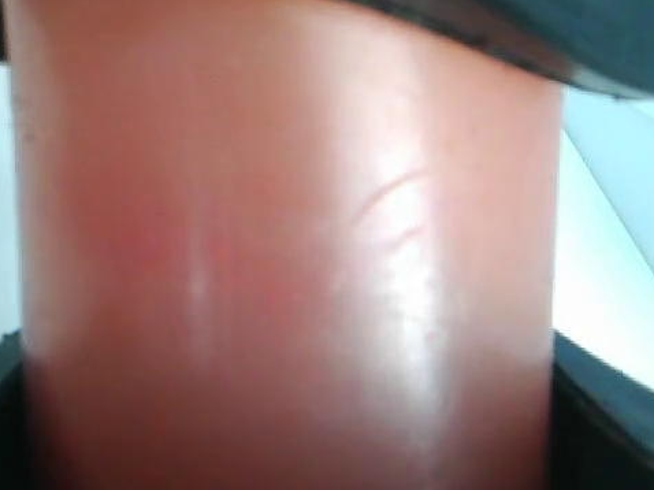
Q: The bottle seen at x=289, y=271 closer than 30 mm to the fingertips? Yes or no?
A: No
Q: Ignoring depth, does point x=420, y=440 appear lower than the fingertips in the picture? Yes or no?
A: Yes
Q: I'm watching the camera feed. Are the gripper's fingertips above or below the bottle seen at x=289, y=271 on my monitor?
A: Below
